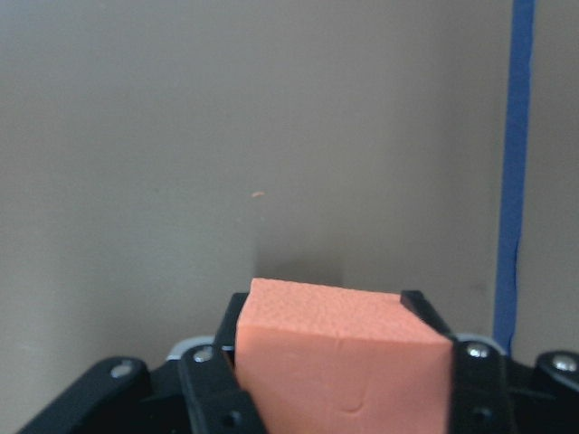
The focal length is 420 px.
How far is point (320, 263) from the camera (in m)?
0.19
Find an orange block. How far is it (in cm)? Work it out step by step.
Pixel: (335, 361)
Edge pixels: (236, 355), (450, 362)
Apparent size = √((450 - 236)² + (362 - 355)²) = 214 px
Physical size ≈ 5.4 cm
Distance from the camera = focal length × physical size / apparent size = 420 × 5.4 / 214 = 10.6 cm
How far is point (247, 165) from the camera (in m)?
0.19
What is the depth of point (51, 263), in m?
0.19
